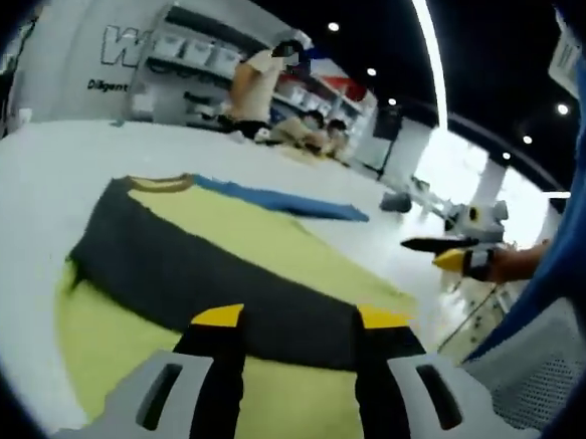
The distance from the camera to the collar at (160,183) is 31.5 centimetres.
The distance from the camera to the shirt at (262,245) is 27.8 centimetres.
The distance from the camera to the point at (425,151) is 446.3 centimetres.
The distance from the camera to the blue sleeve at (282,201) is 43.9 centimetres.
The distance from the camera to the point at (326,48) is 328.1 centimetres.
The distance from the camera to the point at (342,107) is 423.2 centimetres.
